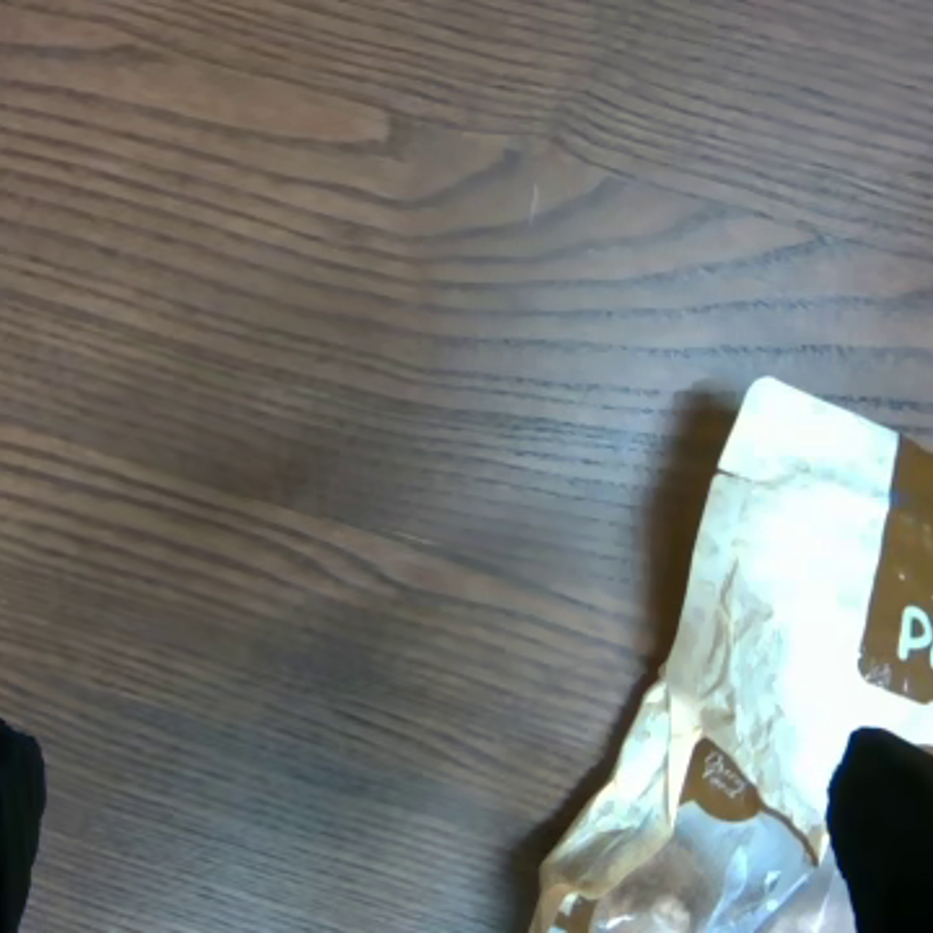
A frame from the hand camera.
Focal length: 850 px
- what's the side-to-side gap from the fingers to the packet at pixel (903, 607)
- 4.6 in to the right.
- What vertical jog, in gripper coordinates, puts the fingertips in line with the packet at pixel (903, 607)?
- 1.9 in down.
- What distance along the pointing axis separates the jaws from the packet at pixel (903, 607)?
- About 3.9 in.
